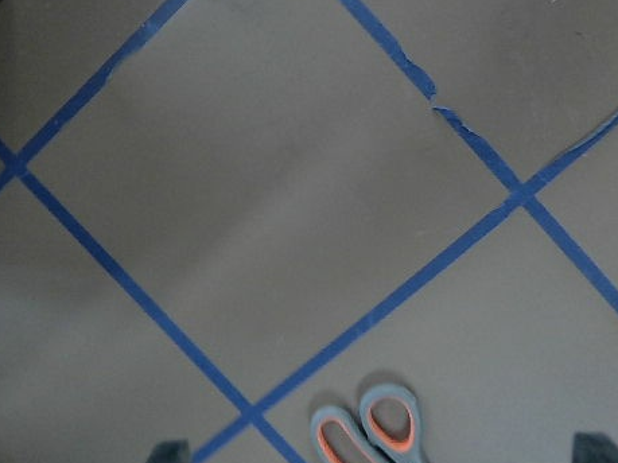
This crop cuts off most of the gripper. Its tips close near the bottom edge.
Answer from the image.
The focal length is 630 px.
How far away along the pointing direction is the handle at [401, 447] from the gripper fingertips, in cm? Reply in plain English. Something like 25.3 centimetres.
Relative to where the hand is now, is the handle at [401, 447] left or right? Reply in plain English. Pretty sure it's right.
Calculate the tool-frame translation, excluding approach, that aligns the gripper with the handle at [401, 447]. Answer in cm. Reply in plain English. It's 3.4 centimetres right and 11.9 centimetres down.
